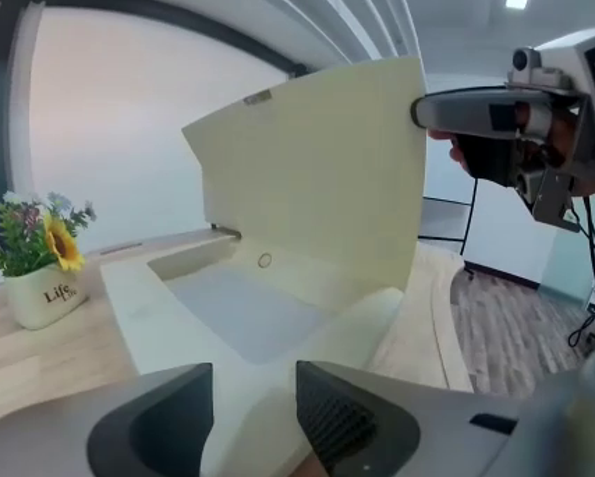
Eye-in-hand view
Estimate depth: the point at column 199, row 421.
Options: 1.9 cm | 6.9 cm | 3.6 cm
6.9 cm
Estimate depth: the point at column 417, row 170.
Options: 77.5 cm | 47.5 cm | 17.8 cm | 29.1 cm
17.8 cm
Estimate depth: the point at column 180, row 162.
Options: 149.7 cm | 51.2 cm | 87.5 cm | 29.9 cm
87.5 cm
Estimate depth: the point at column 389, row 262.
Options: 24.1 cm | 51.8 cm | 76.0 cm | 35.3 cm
24.1 cm
